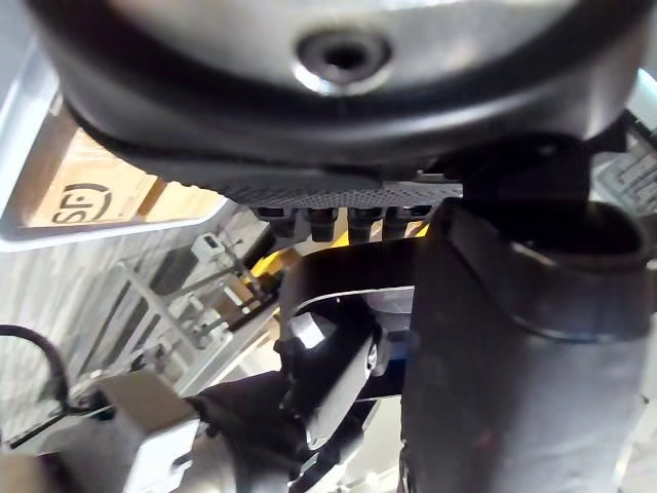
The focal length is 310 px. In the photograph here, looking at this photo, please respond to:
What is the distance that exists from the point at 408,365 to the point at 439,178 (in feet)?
0.166

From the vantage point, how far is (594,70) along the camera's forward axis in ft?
0.143

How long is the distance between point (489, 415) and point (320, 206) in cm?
6.9

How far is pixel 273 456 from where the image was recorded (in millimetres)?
182

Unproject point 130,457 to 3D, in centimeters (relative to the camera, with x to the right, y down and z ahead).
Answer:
(-9.6, 8.8, 13.9)

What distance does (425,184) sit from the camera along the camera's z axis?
6.8 centimetres

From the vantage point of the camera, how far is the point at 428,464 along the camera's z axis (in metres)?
0.083

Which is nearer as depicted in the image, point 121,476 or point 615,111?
point 615,111

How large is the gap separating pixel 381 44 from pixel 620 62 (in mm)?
35

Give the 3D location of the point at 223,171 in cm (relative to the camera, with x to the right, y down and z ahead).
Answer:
(-2.4, -1.9, 6.2)

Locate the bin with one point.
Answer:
(73, 184)

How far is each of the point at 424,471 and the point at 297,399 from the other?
0.116 metres

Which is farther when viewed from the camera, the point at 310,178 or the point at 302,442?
the point at 302,442

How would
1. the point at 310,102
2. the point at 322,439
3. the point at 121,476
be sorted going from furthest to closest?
the point at 322,439, the point at 121,476, the point at 310,102

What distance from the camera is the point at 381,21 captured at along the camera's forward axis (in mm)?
39

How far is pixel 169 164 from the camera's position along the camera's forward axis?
6.0cm

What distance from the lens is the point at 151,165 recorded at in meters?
0.060

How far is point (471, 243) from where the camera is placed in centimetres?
5.7
